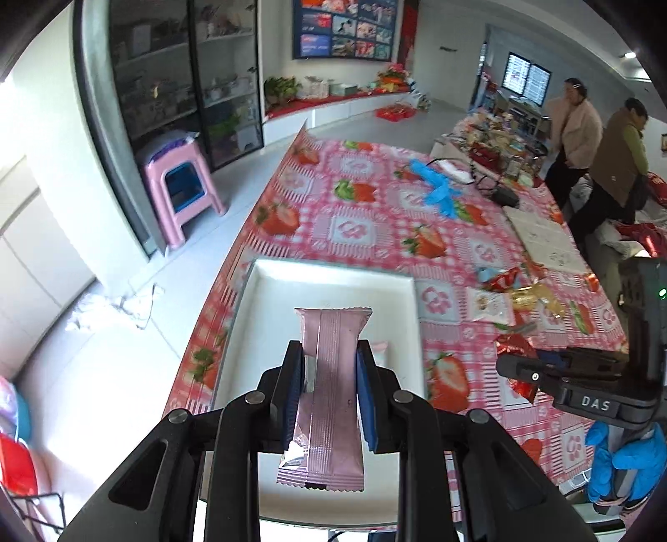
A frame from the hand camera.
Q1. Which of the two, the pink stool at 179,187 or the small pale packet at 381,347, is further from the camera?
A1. the pink stool

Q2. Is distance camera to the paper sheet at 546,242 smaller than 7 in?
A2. no

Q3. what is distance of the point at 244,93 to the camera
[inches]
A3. about 50.0 in

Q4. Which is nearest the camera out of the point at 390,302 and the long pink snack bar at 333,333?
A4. the long pink snack bar at 333,333

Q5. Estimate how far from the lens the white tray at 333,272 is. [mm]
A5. about 325 mm

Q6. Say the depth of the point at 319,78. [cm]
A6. about 183.2 cm

